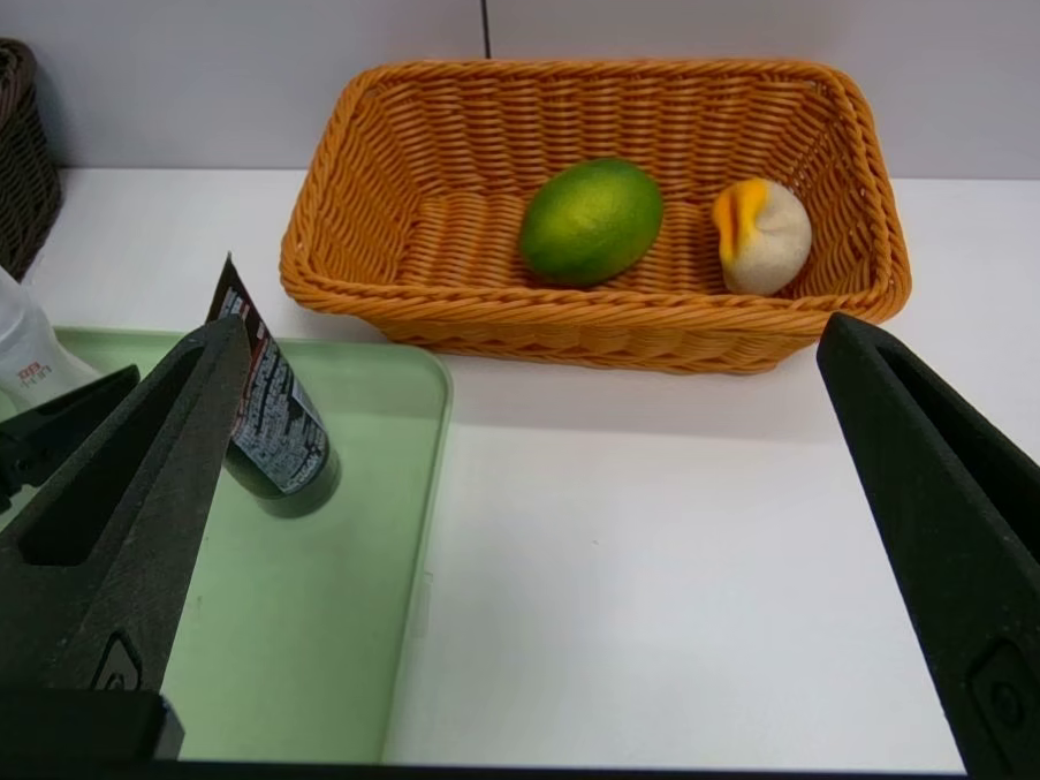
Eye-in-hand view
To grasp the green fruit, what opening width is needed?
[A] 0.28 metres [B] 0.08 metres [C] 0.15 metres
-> B
